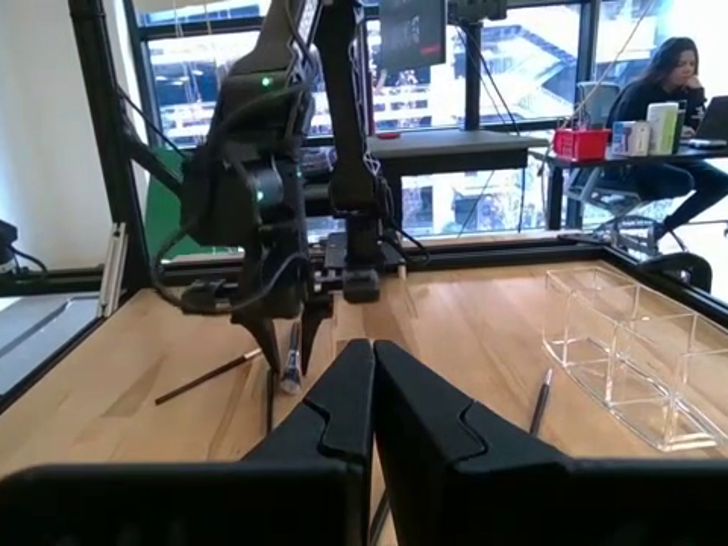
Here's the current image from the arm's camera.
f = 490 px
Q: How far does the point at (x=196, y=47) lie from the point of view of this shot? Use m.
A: 3.202 m
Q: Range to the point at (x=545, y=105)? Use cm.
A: 357.9 cm
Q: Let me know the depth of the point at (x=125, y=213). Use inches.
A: 27.9 in
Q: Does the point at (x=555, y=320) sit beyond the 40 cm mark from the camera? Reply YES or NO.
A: YES
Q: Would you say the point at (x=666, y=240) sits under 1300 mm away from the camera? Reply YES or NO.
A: NO
